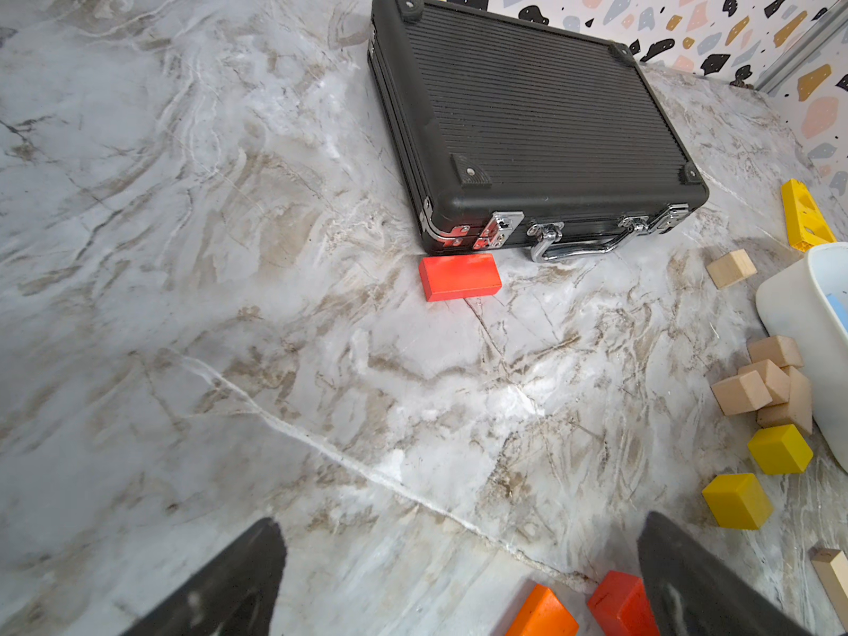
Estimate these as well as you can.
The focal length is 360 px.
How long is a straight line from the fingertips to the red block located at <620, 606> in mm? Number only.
190
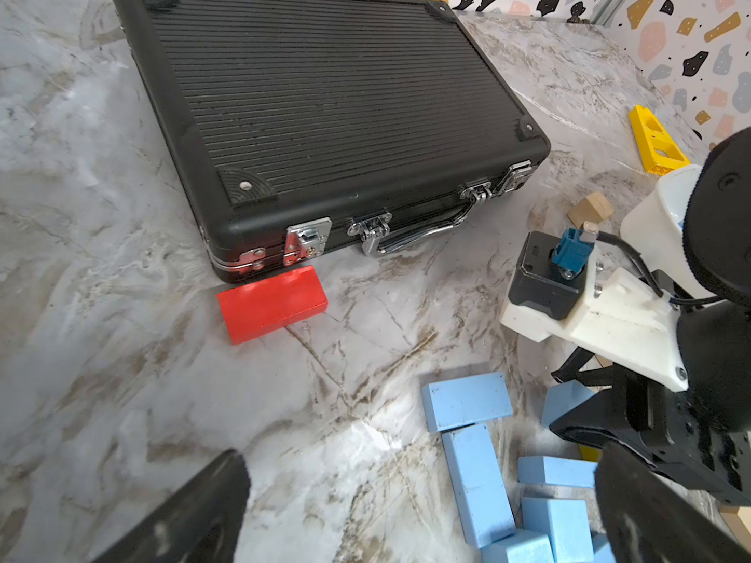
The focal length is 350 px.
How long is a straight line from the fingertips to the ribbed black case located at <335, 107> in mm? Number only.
227
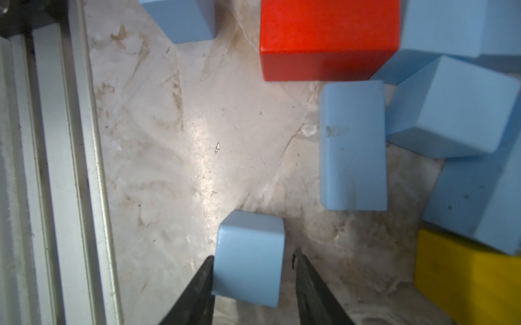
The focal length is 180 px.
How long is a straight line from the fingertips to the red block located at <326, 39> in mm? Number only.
105
